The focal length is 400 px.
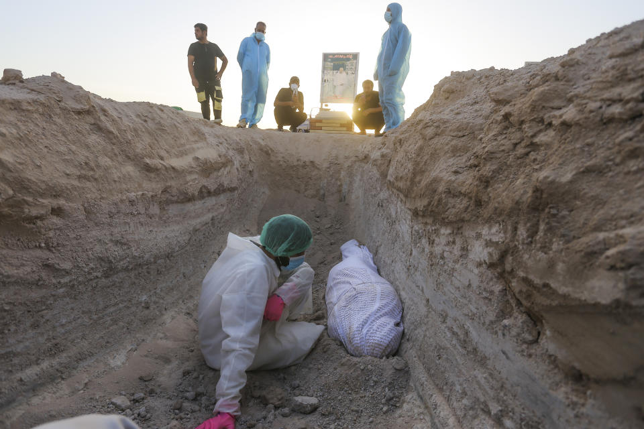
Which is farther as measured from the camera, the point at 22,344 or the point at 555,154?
the point at 22,344

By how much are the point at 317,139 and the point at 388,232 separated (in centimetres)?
287

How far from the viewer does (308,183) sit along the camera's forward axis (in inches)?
210

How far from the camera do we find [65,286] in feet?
7.51

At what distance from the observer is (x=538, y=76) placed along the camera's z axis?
1.91m

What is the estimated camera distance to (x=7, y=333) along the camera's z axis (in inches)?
78.7

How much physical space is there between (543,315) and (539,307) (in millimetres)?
29

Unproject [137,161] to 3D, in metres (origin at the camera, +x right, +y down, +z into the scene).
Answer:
(-1.38, -0.39, 2.97)

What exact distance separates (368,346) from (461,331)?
709 millimetres

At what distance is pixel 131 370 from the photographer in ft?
7.91

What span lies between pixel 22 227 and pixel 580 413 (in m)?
2.60

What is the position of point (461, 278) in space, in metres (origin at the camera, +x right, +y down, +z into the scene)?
(0.68, 0.32, 1.96)

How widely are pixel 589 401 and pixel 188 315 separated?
2.66 m

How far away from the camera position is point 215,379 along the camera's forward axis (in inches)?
93.1

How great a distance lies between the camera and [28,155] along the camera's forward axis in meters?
2.24

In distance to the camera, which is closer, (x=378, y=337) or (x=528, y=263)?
(x=528, y=263)

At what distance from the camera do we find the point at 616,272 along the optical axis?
110cm

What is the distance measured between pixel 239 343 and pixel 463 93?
2304 millimetres

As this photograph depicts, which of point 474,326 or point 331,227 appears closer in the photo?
point 474,326

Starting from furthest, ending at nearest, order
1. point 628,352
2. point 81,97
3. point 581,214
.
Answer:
point 81,97, point 581,214, point 628,352

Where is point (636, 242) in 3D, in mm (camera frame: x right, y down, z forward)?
(851, 77, 1074)

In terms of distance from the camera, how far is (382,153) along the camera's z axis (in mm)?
3842

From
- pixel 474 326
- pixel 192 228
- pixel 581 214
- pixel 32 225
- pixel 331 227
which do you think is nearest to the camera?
pixel 581 214
